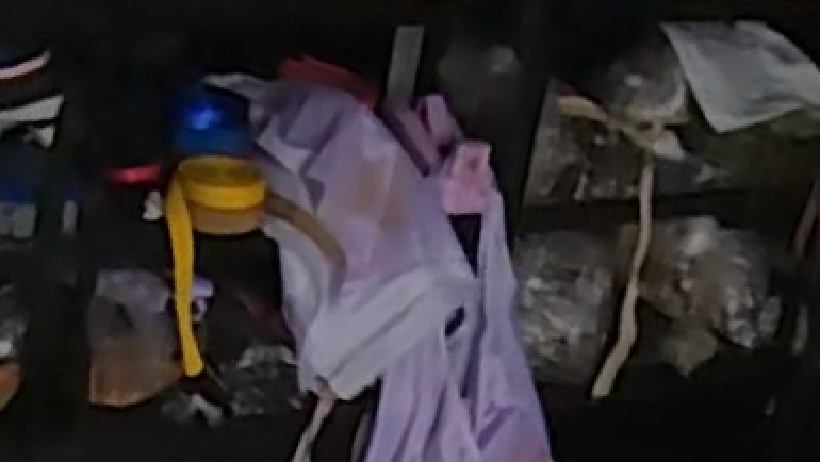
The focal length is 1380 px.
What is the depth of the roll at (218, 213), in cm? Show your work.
Opposite edges: (201, 154), (201, 378)
Actual span ≈ 25.8 cm
Span in the image = 378 - 154 = 224 px
Distance from the camera = focal length * actual span / span in the image = 1380 * 25.8 / 224 = 158.9 cm
